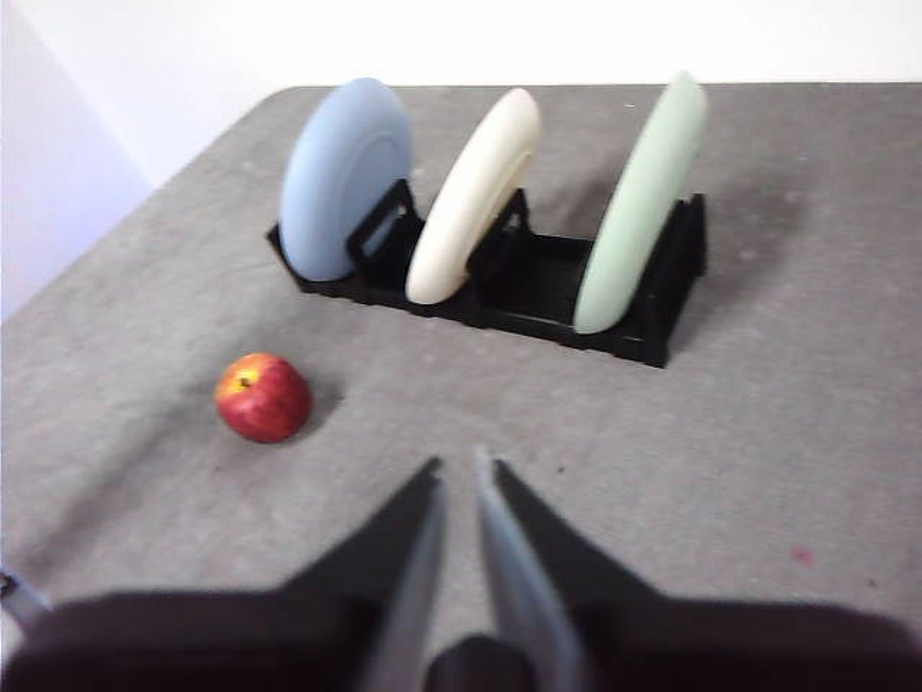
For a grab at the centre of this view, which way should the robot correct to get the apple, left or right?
left
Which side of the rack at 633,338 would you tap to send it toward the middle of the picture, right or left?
right
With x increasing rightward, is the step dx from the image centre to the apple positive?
no
